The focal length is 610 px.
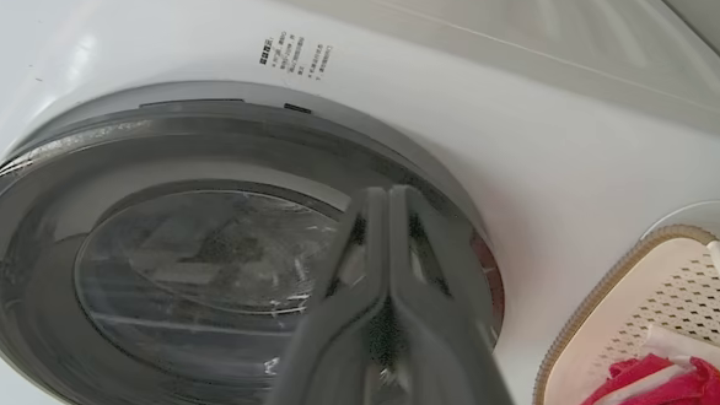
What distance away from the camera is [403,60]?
1.414ft

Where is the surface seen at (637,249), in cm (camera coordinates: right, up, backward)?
(25.1, -4.3, -55.0)

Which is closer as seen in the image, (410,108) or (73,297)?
(410,108)

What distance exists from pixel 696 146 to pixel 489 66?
0.195 m

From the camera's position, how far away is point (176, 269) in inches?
23.54

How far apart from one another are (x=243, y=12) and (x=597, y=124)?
28.4 cm

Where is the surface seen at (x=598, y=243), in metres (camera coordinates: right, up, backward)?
(0.219, -0.038, -0.558)

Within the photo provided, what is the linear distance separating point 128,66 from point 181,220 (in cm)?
15.0

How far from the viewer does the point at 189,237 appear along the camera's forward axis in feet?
1.838

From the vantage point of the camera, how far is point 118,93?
17.58 inches

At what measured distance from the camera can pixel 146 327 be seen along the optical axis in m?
0.654

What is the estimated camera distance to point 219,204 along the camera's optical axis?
0.517m

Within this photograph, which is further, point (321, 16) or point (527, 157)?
point (527, 157)

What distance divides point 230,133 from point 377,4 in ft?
0.497

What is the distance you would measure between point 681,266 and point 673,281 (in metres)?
0.022

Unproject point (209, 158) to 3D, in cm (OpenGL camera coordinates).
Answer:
(-11.0, 3.2, -43.4)

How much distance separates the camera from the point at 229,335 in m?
0.691

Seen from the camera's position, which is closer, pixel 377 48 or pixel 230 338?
pixel 377 48

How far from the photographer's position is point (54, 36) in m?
0.416

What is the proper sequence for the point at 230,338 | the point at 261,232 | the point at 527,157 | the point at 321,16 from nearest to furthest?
the point at 321,16
the point at 527,157
the point at 261,232
the point at 230,338

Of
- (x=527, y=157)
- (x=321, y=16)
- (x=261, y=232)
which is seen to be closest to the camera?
(x=321, y=16)

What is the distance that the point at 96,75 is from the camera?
0.438 metres

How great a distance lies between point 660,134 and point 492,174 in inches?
5.43
